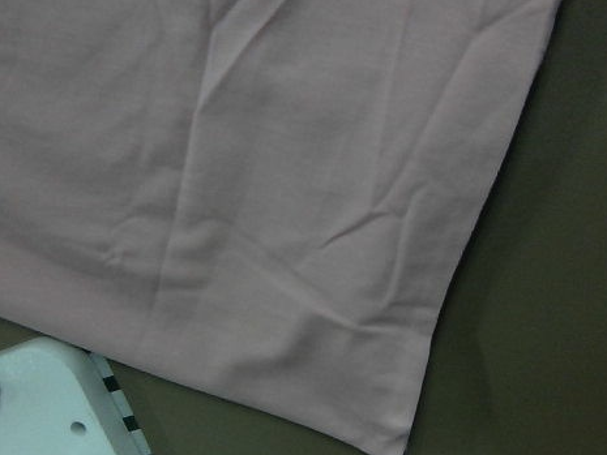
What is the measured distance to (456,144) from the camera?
8.19 inches

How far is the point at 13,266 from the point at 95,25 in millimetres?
102

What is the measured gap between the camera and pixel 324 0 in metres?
0.21

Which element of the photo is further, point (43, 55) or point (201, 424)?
point (201, 424)

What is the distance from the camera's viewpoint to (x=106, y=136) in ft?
0.75

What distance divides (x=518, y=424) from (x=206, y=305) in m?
0.13

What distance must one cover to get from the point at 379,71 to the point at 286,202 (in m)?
0.06

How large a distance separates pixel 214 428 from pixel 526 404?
127mm

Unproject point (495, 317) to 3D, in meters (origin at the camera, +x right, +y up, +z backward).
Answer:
(0.072, -0.034, -0.224)

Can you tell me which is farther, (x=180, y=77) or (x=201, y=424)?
(x=201, y=424)

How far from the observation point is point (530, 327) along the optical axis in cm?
22.2

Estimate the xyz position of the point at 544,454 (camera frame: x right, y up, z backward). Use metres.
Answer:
(0.095, -0.089, -0.232)

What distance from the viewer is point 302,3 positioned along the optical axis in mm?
210

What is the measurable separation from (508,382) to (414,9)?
0.462 feet

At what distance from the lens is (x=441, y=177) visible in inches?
8.32

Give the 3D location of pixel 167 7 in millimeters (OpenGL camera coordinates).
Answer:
(-48, 78, -218)

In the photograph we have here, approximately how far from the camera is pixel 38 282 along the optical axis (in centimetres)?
24.7

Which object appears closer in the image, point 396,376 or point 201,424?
point 396,376

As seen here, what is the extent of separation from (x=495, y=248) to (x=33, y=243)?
180mm

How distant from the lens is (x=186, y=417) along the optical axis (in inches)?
9.97

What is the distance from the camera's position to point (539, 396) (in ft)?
0.75
